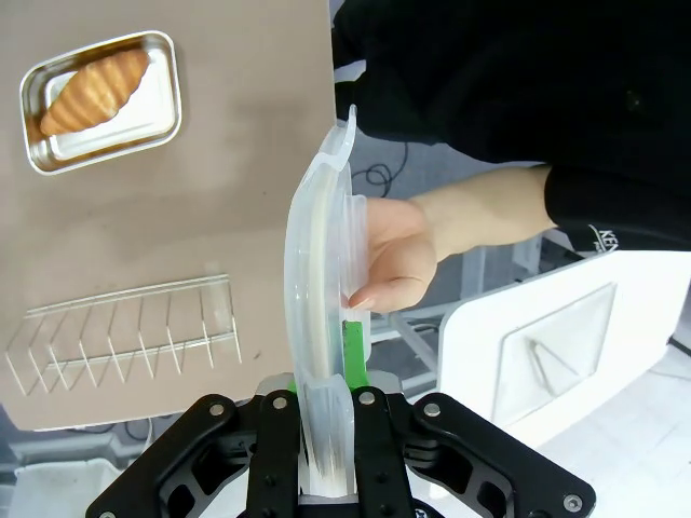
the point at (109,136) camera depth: 38.9 cm
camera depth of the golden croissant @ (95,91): 33.0 cm
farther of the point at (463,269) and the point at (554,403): the point at (463,269)
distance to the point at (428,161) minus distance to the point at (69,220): 112.3 cm
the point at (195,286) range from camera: 48.2 cm
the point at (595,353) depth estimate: 89.6 cm
